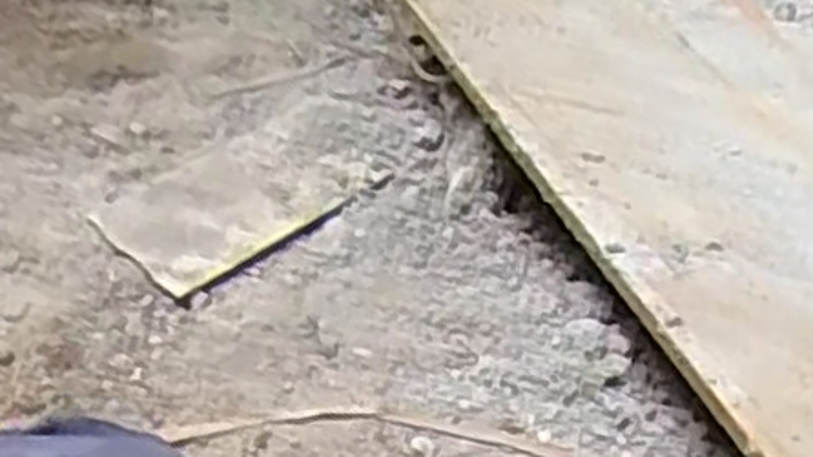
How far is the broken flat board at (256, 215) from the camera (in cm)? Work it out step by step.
Edges: (137, 267), (358, 147)
Physical size ≈ 22.2 cm
Size in the image = sqrt((358 - 137)^2 + (267 - 147)^2) = 251 px
Focal length ≈ 1180 px
Depth = focal length * physical size / size in the image = 1180 * 22.2 / 251 = 104.4 cm
